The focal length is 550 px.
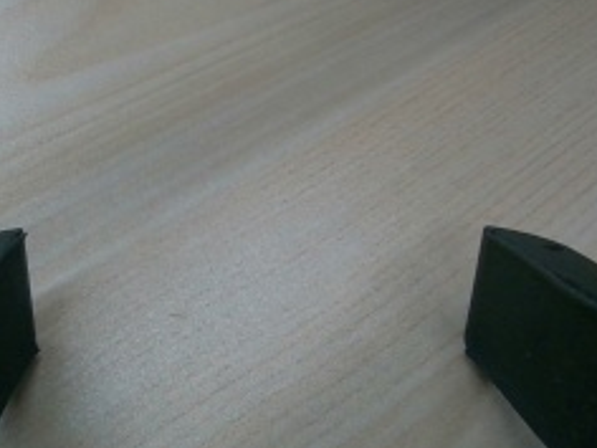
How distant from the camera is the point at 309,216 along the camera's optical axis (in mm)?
125

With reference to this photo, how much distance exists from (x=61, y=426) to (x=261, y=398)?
0.037 m

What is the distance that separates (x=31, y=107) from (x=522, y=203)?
11.9 cm

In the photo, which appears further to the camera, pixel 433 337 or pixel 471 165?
pixel 471 165

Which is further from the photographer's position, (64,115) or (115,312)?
(64,115)

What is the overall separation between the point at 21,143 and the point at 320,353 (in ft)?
0.272

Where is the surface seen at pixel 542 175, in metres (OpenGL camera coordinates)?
(0.057, 0.011, -0.141)

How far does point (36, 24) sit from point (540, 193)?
0.441 ft

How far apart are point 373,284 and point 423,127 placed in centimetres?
4.5

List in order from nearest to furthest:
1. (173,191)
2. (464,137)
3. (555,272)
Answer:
(555,272) → (173,191) → (464,137)

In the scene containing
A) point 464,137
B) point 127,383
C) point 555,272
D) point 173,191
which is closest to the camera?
point 555,272

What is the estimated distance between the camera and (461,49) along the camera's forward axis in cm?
15.7

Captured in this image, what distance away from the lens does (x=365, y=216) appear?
0.127 m

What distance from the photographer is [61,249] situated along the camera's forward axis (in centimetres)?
11.1

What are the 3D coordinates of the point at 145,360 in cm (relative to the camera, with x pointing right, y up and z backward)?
(-3.0, -2.7, -10.3)

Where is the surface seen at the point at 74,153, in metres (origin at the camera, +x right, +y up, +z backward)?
(-0.052, 0.017, -0.122)

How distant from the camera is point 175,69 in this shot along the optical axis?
0.455ft

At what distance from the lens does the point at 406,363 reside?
0.370ft

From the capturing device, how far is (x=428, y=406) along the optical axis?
109mm

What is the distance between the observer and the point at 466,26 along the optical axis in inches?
6.38

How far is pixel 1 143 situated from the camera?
0.394 feet

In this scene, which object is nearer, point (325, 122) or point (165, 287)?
point (165, 287)

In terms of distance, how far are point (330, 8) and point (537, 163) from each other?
0.224 feet
